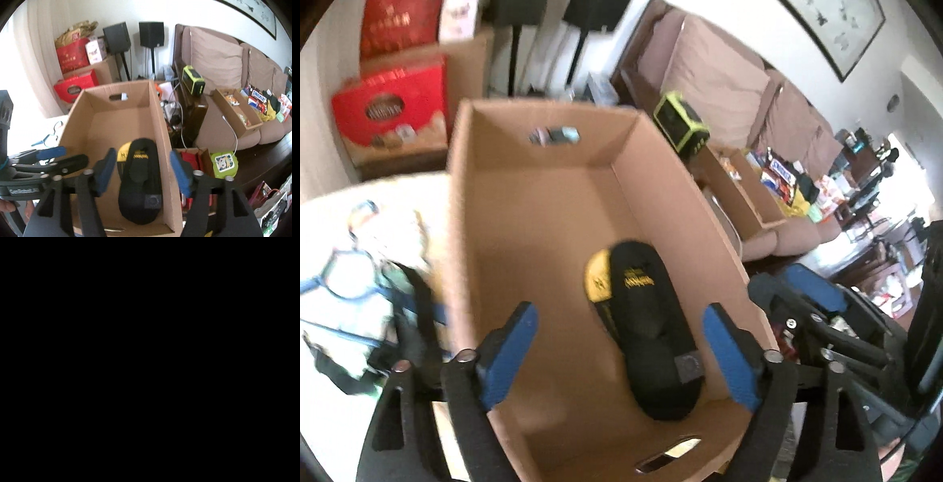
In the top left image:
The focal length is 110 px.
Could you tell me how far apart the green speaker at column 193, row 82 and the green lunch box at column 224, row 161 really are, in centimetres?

Looks like 50.5 centimetres.

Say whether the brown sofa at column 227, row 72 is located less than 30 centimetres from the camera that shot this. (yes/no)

no

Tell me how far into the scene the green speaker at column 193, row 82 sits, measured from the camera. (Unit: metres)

The depth is 0.431 metres.

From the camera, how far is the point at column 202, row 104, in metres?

0.428 metres, roughly.

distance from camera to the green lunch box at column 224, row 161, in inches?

Approximately 20.2 inches.

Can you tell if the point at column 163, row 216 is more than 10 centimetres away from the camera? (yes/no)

yes

